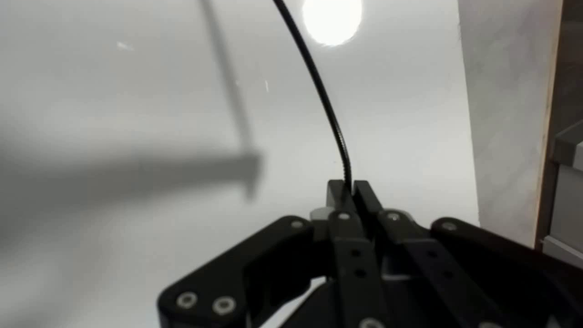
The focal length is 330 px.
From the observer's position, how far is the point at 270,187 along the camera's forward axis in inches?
8.73

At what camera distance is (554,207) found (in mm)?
1261

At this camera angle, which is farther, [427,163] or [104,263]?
[427,163]

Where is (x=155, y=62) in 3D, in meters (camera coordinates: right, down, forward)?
(-0.068, -0.051, 0.166)

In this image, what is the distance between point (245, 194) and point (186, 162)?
0.143ft

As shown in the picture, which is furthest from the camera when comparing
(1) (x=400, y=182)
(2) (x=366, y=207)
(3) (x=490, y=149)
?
(3) (x=490, y=149)

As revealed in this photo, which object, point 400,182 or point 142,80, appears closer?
point 142,80

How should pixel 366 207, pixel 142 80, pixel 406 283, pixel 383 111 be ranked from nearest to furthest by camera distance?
1. pixel 406 283
2. pixel 366 207
3. pixel 142 80
4. pixel 383 111

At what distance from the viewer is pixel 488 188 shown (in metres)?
1.172

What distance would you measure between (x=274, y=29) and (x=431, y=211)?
0.213 m

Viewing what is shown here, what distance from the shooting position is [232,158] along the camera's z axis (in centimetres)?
20.3

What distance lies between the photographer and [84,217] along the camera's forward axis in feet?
0.596

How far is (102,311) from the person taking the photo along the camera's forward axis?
0.209m

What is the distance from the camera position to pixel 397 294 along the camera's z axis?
8.9cm

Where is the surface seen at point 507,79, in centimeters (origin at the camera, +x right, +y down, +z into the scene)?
(64.6, -25.9, 100.6)

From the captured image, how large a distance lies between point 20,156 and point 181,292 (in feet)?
0.426

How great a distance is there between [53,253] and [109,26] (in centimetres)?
12.5

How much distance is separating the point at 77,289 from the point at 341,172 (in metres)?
0.181

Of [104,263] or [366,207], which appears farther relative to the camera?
[104,263]

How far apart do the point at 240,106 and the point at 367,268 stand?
0.422ft

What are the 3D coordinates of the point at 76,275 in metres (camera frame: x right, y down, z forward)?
(-0.125, 0.063, 0.193)

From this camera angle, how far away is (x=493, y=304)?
76 millimetres

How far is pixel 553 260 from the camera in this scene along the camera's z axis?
10.3 centimetres
